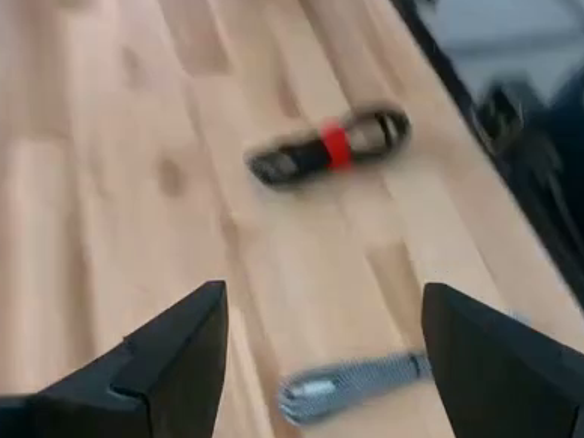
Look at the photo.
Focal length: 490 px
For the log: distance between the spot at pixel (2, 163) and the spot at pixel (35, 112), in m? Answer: 0.052 m.
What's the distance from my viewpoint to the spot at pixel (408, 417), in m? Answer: 0.286 m.
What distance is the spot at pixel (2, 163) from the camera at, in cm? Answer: 35.0 cm.
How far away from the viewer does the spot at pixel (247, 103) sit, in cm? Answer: 40.3 cm.
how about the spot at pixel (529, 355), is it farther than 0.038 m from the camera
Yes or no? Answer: Yes.
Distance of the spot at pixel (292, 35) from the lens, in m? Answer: 0.454 m.
